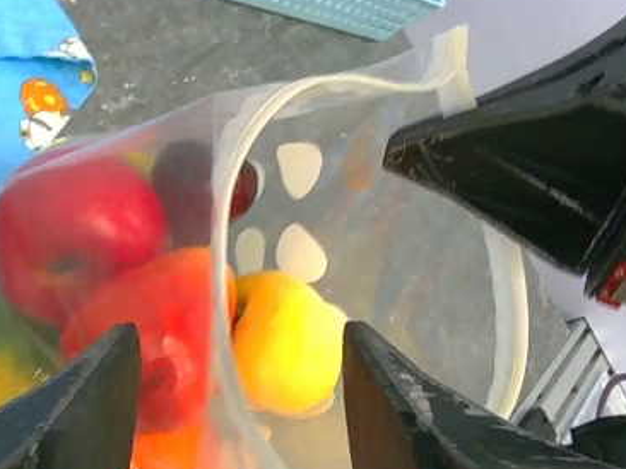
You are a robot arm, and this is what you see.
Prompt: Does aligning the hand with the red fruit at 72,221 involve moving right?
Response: No

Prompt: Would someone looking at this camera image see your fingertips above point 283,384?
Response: Yes

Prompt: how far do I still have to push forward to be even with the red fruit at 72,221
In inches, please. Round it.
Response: 4 inches

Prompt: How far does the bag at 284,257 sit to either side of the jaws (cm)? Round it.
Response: Right by 2 centimetres

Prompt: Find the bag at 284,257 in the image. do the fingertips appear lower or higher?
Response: Lower

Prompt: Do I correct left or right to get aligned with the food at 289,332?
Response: Right

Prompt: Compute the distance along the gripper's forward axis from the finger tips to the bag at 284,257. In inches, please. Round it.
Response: 4 inches

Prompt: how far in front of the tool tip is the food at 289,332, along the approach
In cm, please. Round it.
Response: 7 centimetres

